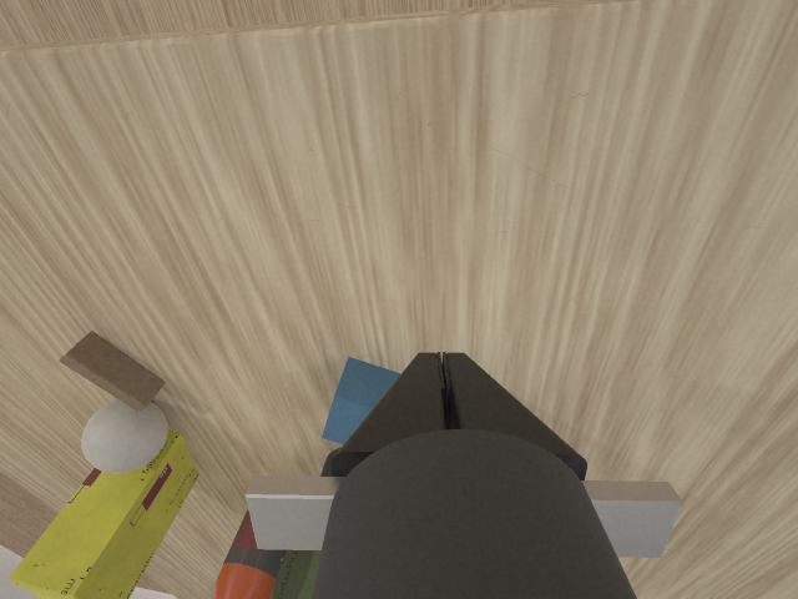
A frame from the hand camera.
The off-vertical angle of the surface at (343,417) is 90 deg.
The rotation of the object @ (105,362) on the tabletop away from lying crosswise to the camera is 53 deg.
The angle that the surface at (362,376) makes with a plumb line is 0 deg.
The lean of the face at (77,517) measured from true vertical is 0 deg.
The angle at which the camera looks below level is 49 deg.
